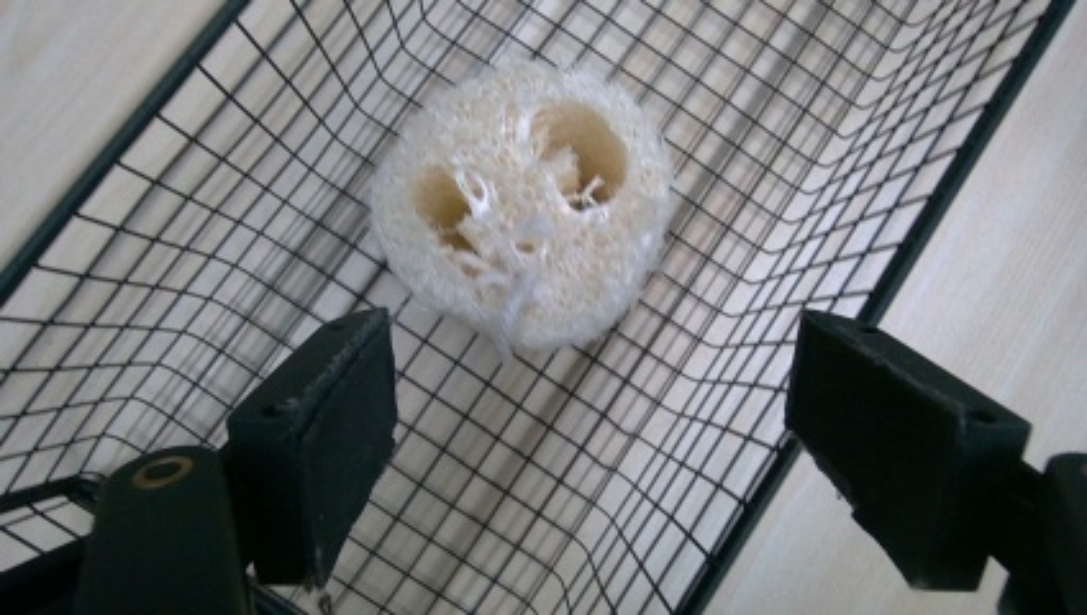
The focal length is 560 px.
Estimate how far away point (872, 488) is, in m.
0.08
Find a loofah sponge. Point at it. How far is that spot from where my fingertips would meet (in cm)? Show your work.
Where the fingertips would meet: at (591, 344), depth ≈ 11.4 cm
Loofah sponge: at (521, 206), depth ≈ 11.0 cm
Forward = object depth - fingertip depth = 11.0 - 11.4 = -0.4 cm
Right of the fingertips ≈ -1.4 cm
Down from the fingertips ≈ -2.7 cm
Straight-line distance = √(forward² + right² + down²) = √((-0.4)² + (-1.4)² + (-2.7)²) = 3.1 cm
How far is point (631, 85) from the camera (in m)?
0.20
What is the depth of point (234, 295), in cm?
18.1
